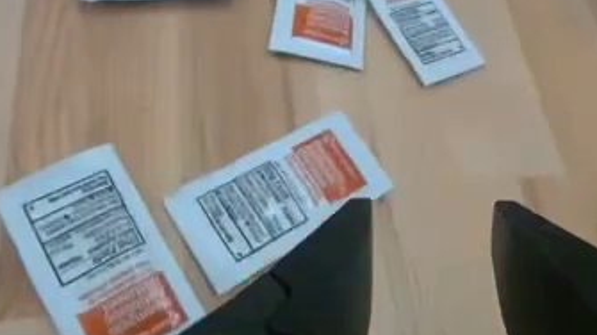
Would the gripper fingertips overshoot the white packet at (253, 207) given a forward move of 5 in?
Yes
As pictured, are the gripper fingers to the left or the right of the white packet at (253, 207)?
Right
